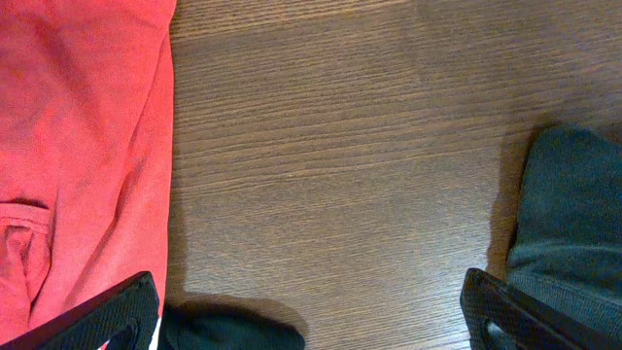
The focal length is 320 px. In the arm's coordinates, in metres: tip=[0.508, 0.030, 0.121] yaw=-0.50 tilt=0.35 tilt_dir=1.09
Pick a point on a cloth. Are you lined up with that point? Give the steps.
Cloth: at (87, 62)
Where the gripper would land: (311, 204)
Error right in the image: about -0.138 m
Error up in the image: about 0.091 m
Image right, in the arm's axes = (cos(yaw), sin(yaw)) = (cos(-0.50), sin(-0.50)) = (0.878, -0.479)
Image up, in the arm's axes = (-sin(yaw), cos(yaw)) = (0.479, 0.878)
Move = error right * image right + error up * image up = -0.138 * (0.878, -0.479) + 0.091 * (0.479, 0.878) = (-0.078, 0.146) m
New position = tip + move = (0.508, 0.030) + (-0.078, 0.146) = (0.430, 0.176) m
Distance to move = sqrt((-0.078)^2 + 0.146^2) = 0.166 m
Lined up (within 0.02 m)? 0.166 >= 0.02, so no
